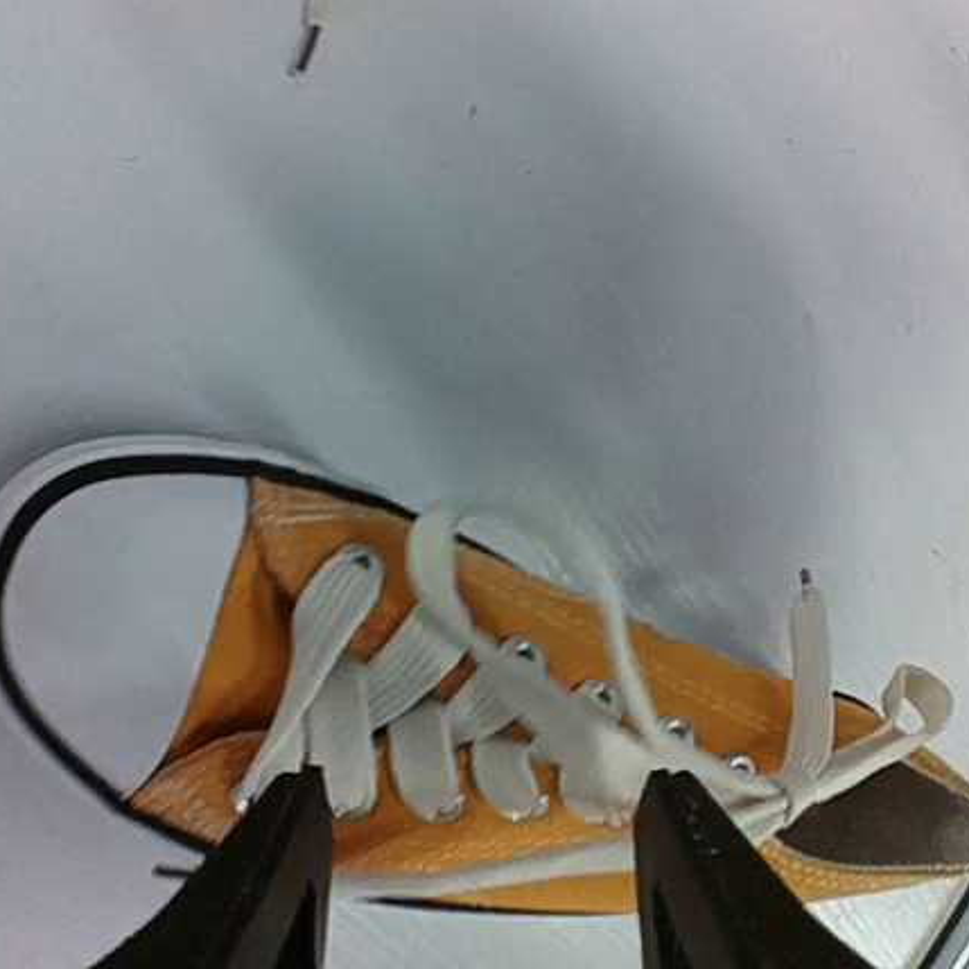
The shoe near <204, 620>, relative to the gripper: left side or right side?
=> Left
how far is the shoe near <204, 620> off the gripper line vertically in the hand cam
=> Up by 0.6 cm
